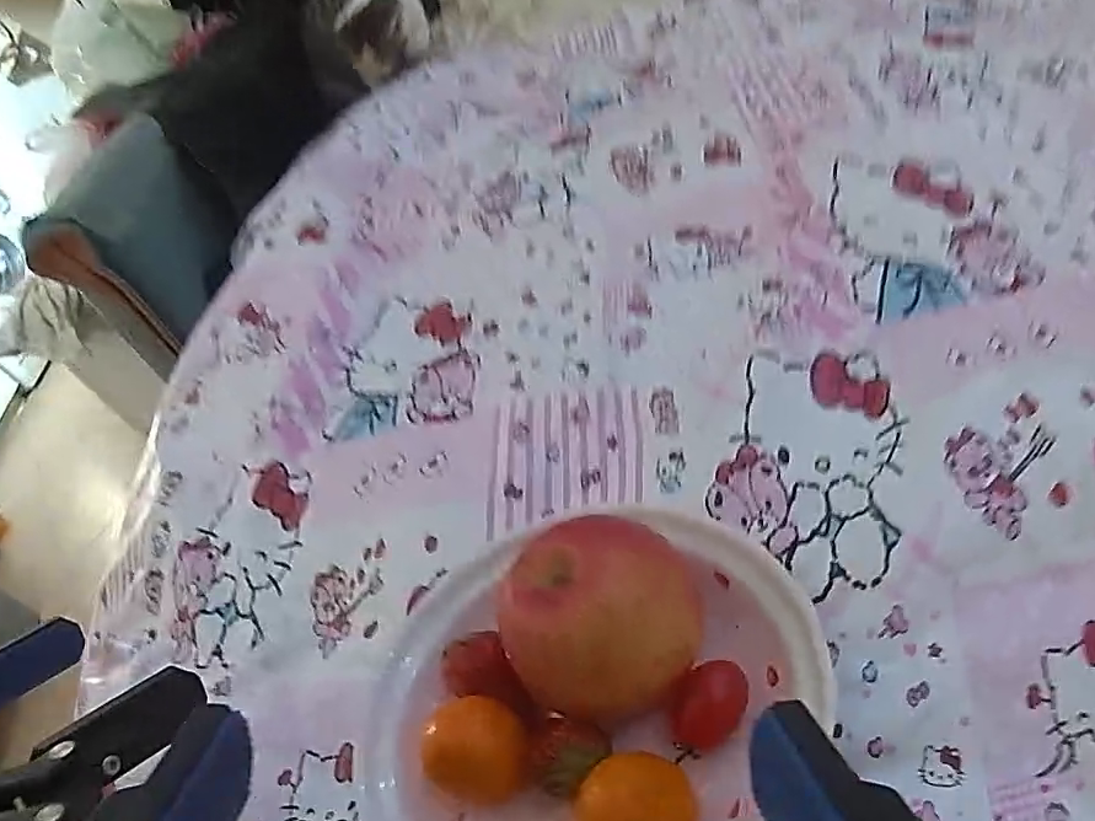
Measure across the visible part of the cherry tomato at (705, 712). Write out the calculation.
True span ≈ 3.7 cm
Endpoints: (687, 749), (731, 661)
Apparent span = √((731 - 687)² + (749 - 661)²) = 98 px
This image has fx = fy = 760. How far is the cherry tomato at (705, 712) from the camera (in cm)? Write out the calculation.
Distance from the camera = focal length · true span / apparent span = 760 · 3.7 / 98 = 28.7 cm
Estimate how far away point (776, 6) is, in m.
0.580
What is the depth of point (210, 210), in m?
0.658
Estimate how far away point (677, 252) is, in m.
0.435
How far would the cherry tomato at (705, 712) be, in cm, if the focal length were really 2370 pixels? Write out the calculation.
Distance from the camera = focal length · true span / apparent span = 2370 · 3.7 / 98 = 89.5 cm
